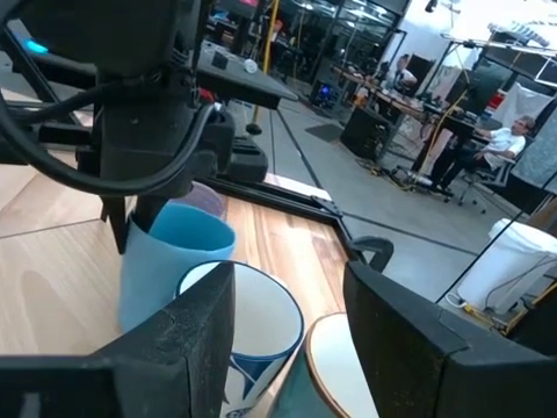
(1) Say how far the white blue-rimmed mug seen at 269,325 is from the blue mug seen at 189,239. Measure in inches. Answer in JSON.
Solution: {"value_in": 5.1}
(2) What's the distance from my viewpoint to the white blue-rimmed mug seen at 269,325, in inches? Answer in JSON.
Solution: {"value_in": 9.6}
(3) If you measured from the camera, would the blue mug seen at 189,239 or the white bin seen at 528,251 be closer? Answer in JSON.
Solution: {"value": "blue mug"}
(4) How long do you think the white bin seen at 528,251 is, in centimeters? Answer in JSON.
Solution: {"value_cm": 66.4}
